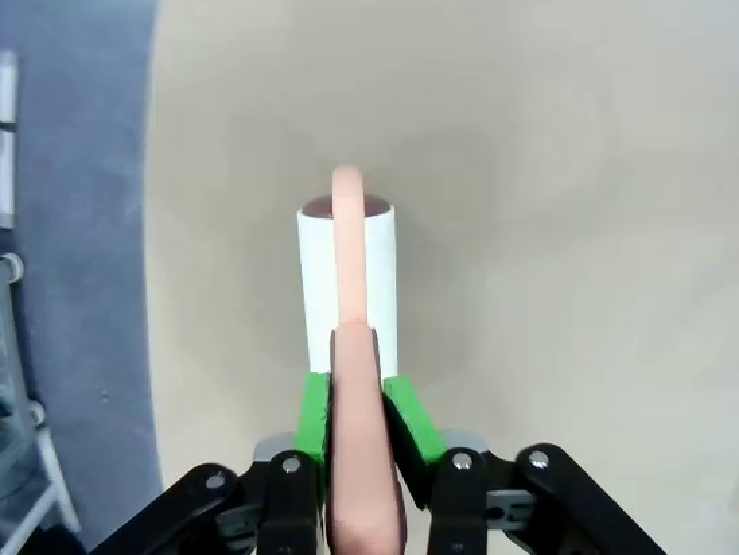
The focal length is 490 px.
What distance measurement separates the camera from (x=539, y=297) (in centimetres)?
26.4

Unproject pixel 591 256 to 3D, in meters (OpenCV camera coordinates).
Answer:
(0.125, -0.011, 0.257)

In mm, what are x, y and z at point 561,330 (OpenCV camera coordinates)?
(112, 31, 269)

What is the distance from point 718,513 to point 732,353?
17.1 centimetres

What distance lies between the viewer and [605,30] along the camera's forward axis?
0.727 ft

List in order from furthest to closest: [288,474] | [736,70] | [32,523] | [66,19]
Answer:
[32,523]
[66,19]
[736,70]
[288,474]

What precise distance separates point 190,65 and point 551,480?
246 millimetres

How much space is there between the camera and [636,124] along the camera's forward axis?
9.29 inches

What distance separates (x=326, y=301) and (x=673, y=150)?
0.215 m

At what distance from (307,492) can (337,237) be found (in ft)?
0.334

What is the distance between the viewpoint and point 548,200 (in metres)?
0.249

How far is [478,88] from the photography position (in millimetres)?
233

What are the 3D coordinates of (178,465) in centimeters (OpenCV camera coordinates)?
(-12.9, 12.8, 29.8)

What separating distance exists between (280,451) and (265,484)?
11mm

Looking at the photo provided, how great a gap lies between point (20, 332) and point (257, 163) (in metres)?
1.420

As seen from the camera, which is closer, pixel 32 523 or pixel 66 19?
pixel 66 19

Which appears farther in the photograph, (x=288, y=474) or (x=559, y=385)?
(x=559, y=385)

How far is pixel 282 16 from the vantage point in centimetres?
22.3

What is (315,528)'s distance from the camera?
0.280ft

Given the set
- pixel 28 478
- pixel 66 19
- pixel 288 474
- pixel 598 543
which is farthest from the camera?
pixel 28 478

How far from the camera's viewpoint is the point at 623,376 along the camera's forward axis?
278 millimetres

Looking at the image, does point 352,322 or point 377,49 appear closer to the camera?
point 352,322

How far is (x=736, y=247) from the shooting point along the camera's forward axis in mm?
254
